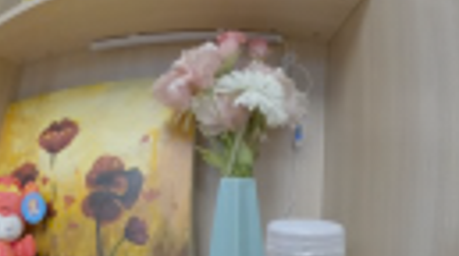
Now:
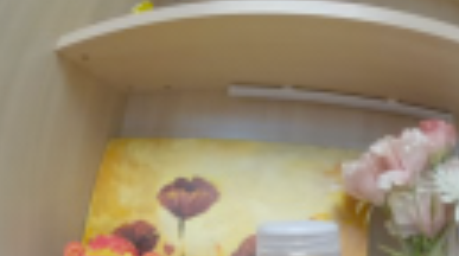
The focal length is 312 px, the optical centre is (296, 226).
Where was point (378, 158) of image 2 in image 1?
[178, 69]
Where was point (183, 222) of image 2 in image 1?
[54, 156]
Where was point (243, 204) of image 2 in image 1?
[95, 133]
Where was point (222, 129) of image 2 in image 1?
[87, 79]
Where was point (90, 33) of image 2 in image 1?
out of view
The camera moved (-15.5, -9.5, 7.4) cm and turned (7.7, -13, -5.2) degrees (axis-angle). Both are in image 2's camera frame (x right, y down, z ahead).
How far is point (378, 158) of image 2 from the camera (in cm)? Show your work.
In image 1: (178, 69)
Lens distortion: too large to triangulate
Estimated depth ≈ 35.7 cm
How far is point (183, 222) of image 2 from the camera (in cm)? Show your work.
In image 1: (54, 156)
Lens distortion: too large to triangulate
Estimated depth ≈ 47.5 cm
